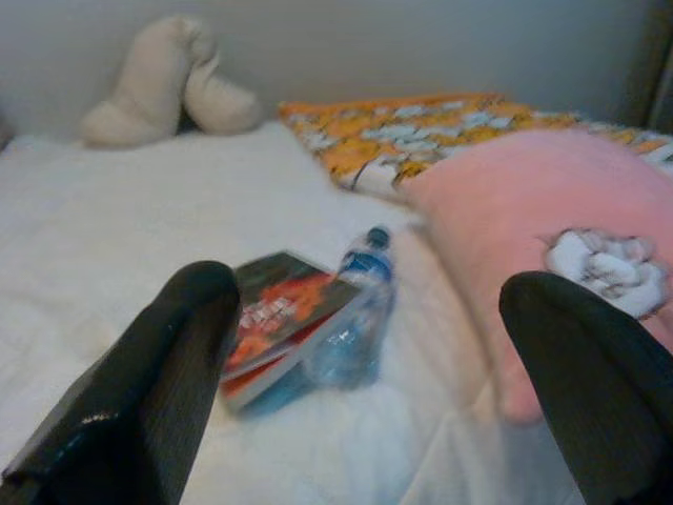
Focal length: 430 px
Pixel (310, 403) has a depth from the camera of 35.2 centimeters.
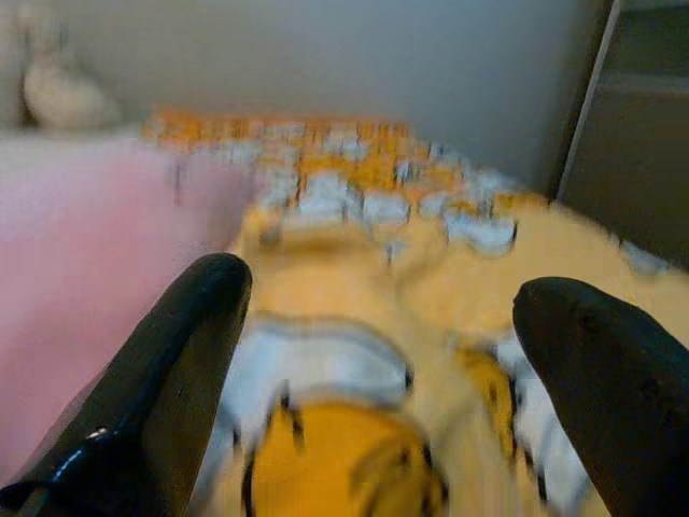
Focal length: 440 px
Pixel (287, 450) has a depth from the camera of 22.7 centimeters.
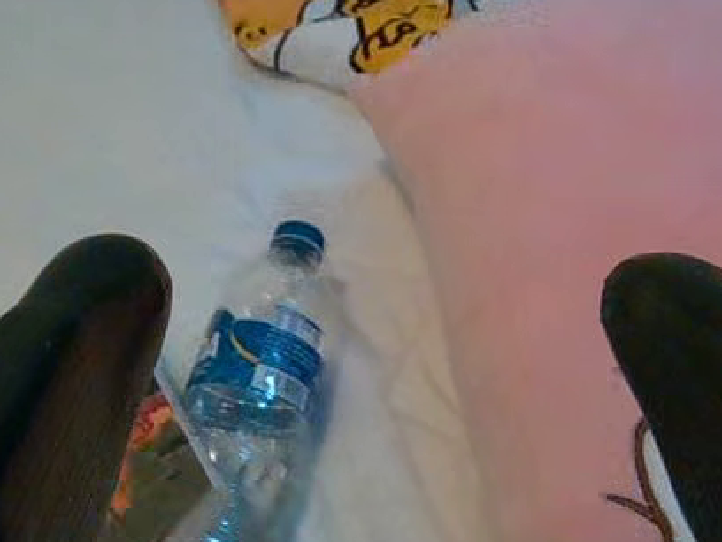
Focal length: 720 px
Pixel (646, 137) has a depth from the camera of 26.3 centimeters.
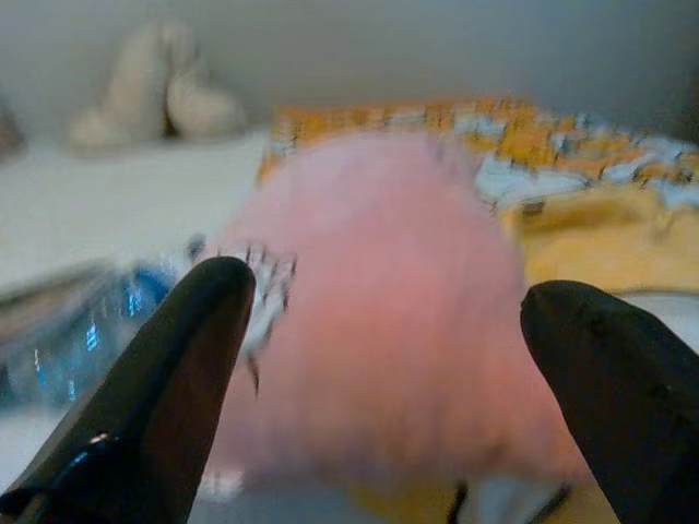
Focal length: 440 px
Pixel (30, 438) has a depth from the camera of 32.1 centimeters.
